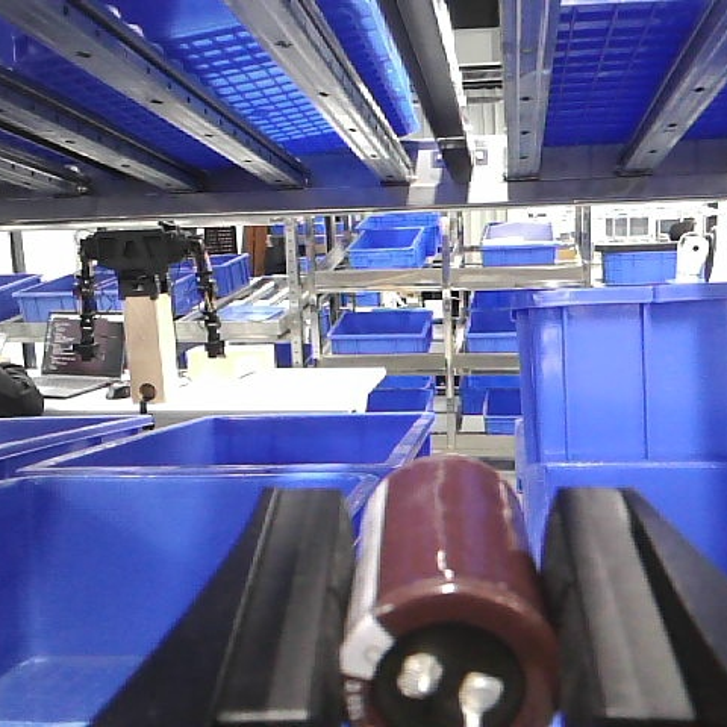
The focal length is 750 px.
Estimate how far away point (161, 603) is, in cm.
64.2
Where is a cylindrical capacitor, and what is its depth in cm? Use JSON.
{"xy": [452, 647], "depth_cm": 8.8}
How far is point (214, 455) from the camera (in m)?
1.092
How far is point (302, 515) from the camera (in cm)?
10.1
